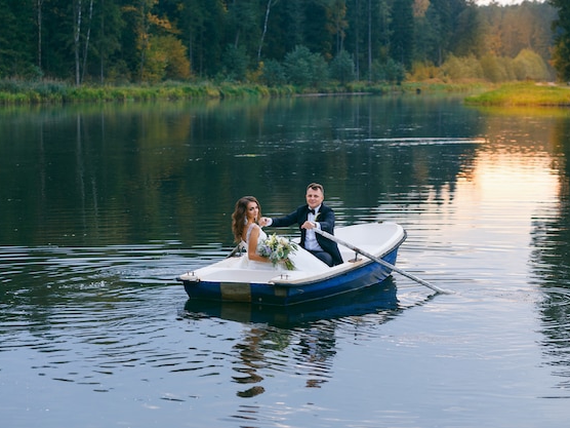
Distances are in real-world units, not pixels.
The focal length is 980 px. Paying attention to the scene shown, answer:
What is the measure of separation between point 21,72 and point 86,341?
64320 mm

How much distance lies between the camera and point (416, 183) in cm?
2533

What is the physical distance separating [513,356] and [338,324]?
2212mm

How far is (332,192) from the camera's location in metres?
23.3

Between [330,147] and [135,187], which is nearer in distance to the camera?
[135,187]

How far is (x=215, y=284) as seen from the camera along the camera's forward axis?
39.0 ft

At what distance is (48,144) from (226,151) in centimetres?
679

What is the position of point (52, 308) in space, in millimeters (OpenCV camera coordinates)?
(-2802, 1138, 11919)

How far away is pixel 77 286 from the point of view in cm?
1308

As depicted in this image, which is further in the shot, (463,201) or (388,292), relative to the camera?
(463,201)

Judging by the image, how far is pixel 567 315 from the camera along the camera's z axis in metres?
11.6

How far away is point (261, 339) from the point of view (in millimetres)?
10817

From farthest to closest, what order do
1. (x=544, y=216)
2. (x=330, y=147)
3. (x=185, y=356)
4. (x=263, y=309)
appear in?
(x=330, y=147)
(x=544, y=216)
(x=263, y=309)
(x=185, y=356)

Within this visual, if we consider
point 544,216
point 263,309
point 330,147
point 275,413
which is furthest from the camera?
point 330,147

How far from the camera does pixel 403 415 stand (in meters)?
8.55

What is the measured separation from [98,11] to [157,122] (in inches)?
1249

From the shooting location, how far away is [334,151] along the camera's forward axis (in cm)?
3473

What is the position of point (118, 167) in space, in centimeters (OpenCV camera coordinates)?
(-490, -136, 2900)

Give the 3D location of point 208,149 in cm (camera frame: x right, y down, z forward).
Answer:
(-273, -231, 3526)

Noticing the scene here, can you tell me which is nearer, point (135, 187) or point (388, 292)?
point (388, 292)

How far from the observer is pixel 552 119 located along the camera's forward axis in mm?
50582

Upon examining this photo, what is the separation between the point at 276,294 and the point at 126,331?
6.25 feet

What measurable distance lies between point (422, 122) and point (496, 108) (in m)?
16.6
